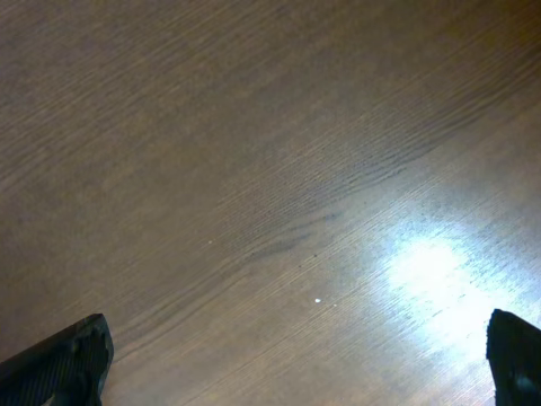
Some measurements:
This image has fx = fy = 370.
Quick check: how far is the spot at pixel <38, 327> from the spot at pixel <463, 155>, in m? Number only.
0.414
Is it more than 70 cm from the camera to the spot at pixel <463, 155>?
nope
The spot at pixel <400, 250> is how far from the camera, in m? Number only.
0.353
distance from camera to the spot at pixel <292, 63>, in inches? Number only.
12.2
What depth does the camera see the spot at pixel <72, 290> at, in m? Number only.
0.316
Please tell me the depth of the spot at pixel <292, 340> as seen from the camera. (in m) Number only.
0.353
